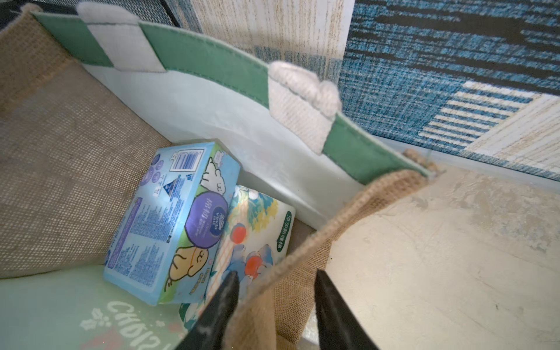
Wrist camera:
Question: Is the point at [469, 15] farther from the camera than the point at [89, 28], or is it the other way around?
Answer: The farther one is the point at [469, 15].

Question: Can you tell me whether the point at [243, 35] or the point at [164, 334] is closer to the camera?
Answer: It's the point at [164, 334].

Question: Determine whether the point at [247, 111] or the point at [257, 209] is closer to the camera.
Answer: Pretty sure it's the point at [247, 111].

